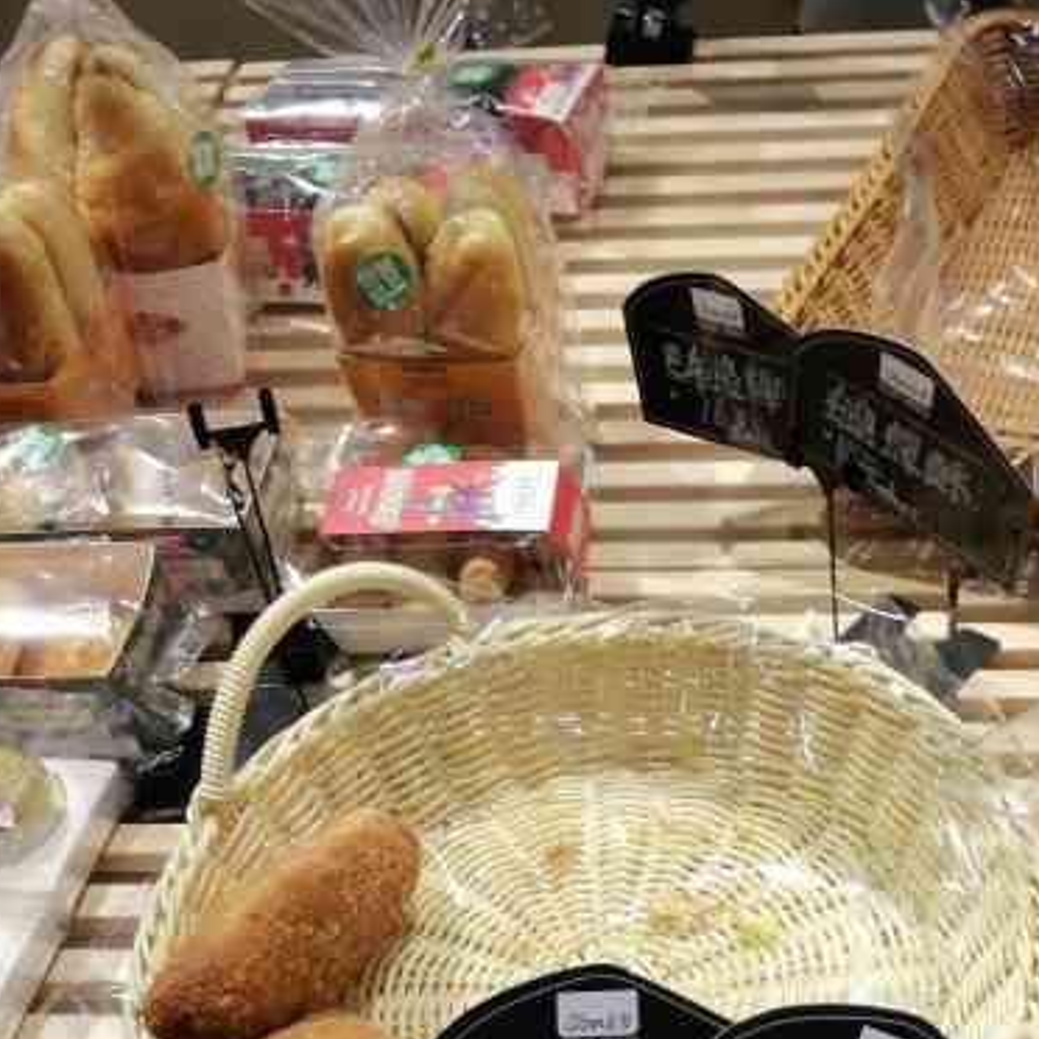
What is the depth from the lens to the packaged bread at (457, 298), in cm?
108.7
